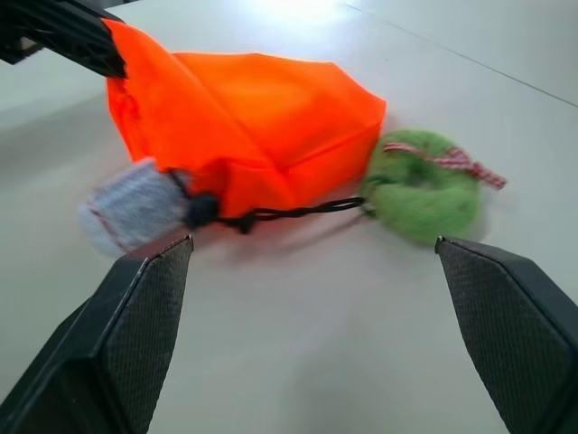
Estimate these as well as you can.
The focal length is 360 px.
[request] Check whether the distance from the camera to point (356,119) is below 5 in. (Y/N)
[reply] N.
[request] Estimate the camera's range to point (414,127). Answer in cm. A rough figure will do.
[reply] About 23 cm.
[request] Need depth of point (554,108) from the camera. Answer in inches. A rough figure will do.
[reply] About 9 in.
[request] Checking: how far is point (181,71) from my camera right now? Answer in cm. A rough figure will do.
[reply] About 18 cm.
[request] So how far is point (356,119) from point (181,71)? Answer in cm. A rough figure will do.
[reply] About 10 cm.
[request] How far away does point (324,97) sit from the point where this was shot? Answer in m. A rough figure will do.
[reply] About 0.20 m.
